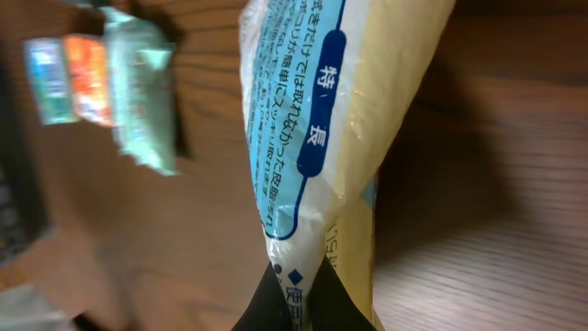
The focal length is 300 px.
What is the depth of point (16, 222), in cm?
46.1
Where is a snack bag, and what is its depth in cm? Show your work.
Position in the image: (84, 47)
Opposite edges: (83, 36), (92, 121)
Size in the image = √((92 - 83)² + (121 - 36)²) = 85 px
Actual size ≈ 7.4 cm
Depth = focal length · actual size / size in the image = 300 · 7.4 / 85 = 26.1 cm
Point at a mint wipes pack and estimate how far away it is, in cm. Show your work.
Position in the image: (140, 49)
Opposite edges: (136, 18), (151, 167)
Size in the image = √((151 - 136)² + (167 - 18)²) = 150 px
Actual size ≈ 11.3 cm
Depth = focal length · actual size / size in the image = 300 · 11.3 / 150 = 22.6 cm
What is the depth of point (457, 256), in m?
0.16
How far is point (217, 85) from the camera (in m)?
0.22
